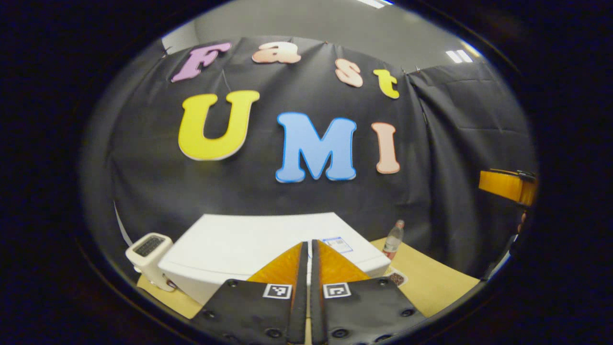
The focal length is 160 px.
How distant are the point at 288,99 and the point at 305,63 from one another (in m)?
0.294

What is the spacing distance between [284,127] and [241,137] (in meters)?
0.174

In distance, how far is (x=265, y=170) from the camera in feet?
1.840

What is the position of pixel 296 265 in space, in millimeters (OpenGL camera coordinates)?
(-8, -79, -99)

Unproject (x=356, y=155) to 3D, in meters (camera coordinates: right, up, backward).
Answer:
(0.224, 0.100, -0.675)

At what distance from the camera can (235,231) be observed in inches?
12.40

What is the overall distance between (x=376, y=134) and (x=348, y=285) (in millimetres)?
793

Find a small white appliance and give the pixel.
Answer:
[146,256]

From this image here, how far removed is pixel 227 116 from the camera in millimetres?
504

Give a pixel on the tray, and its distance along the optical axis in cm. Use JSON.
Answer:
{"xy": [396, 277], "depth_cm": 38.0}

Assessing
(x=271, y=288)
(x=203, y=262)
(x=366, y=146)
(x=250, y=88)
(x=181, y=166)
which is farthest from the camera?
(x=366, y=146)

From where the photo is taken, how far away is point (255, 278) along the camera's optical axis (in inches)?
3.08

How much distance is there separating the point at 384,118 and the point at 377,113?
0.061 m

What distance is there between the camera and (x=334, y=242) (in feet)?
0.951

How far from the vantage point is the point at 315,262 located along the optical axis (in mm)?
102

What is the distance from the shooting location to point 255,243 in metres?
0.275

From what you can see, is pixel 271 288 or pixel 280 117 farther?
pixel 280 117

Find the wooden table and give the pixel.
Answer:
(430, 282)

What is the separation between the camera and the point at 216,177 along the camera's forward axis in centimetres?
49.8

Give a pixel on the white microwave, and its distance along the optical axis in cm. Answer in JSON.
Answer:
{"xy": [249, 244], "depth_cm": 26.8}
